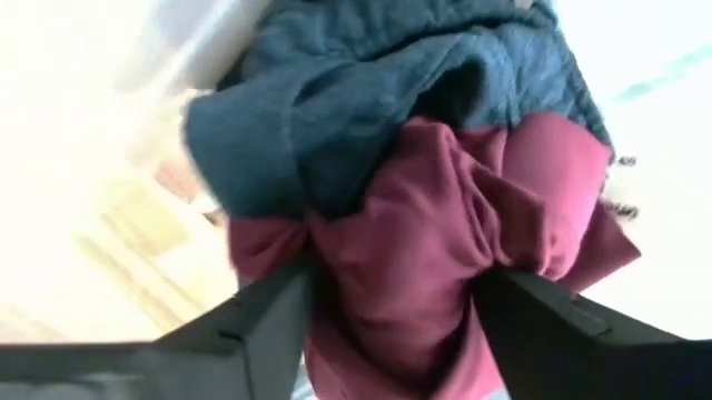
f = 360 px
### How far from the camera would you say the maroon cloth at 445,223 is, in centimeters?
Around 8.7cm.

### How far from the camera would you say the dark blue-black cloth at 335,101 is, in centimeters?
Around 9.6cm.

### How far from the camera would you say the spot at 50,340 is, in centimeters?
Around 22.4cm.

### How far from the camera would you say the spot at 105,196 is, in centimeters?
Around 19.9cm.

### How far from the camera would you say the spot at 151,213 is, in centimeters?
Around 21.0cm.

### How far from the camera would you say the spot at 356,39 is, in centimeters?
Around 11.7cm.

